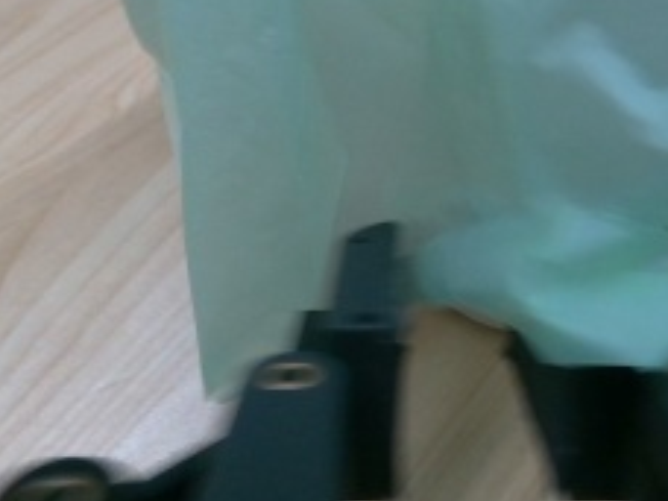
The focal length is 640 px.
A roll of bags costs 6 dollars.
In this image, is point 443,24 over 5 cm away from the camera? yes
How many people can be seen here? None
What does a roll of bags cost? 6 dollars
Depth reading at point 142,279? 19.6 cm
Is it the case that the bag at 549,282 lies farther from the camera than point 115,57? no
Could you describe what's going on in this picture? A thin, pale green sheet of material that looks like a plastic bag hangs or lies over a light wood-grain surface. The dark fingers of a gripper reach in from the bottom edge, close to the green material.
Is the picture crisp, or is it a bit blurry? It's rather blurry, with soft edges throughout.
